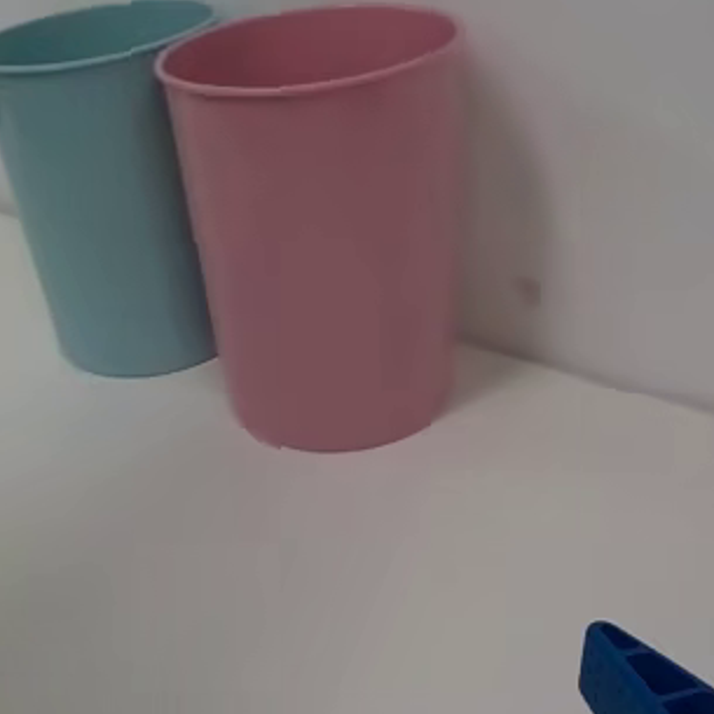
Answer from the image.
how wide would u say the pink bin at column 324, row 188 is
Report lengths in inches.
5.6 in
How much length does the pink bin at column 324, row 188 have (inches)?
10.3 in
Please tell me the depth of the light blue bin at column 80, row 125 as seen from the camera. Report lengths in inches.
21.3 in
